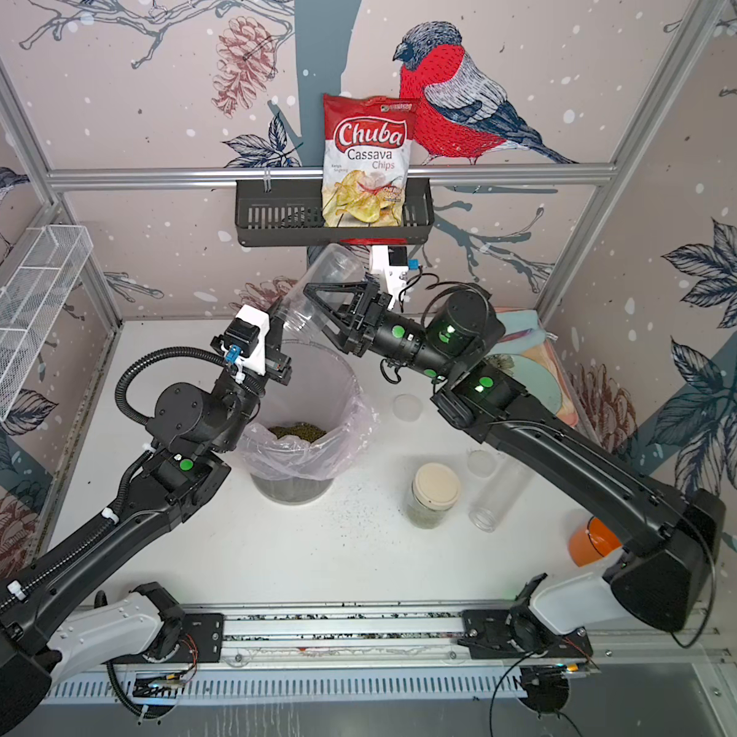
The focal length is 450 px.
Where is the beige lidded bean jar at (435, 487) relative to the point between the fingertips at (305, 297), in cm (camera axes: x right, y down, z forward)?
22.4, 30.3, 18.9
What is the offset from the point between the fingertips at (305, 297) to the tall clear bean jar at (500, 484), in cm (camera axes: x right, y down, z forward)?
40.3, 34.2, 33.7
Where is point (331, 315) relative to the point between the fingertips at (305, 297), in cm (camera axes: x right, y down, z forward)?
3.1, 2.9, -5.3
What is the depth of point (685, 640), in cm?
74.2
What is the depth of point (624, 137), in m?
0.909
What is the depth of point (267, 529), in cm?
88.1
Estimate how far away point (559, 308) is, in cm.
121.2
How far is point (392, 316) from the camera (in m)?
0.555
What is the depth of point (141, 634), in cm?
60.5
